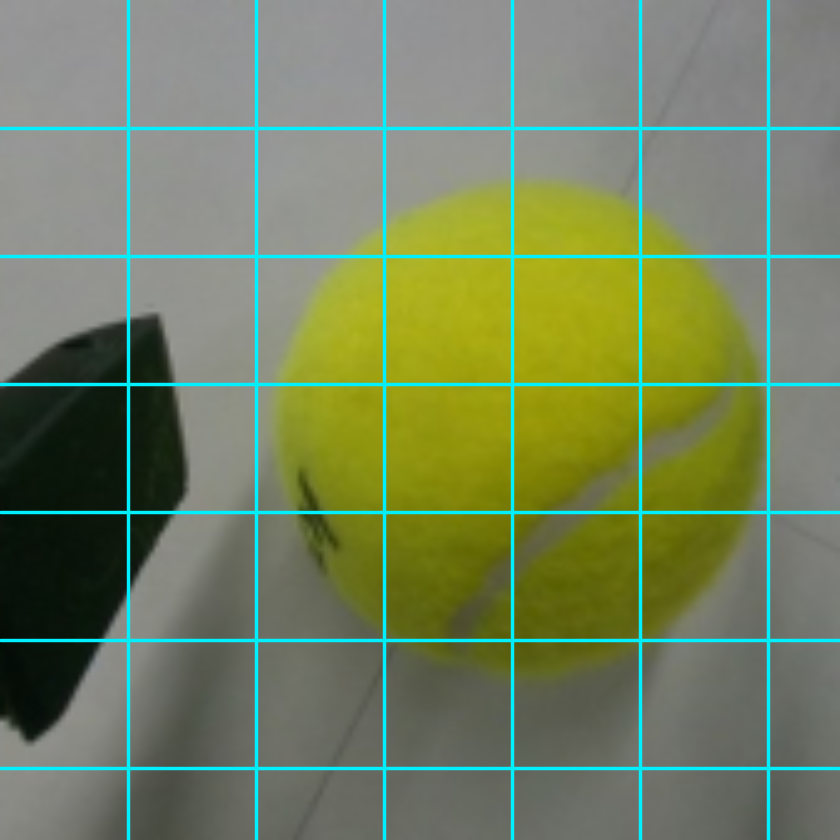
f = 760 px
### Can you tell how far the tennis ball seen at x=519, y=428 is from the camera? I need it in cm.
It's about 7.7 cm away.

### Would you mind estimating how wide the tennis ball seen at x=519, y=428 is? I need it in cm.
Around 5.8 cm, I'd say.

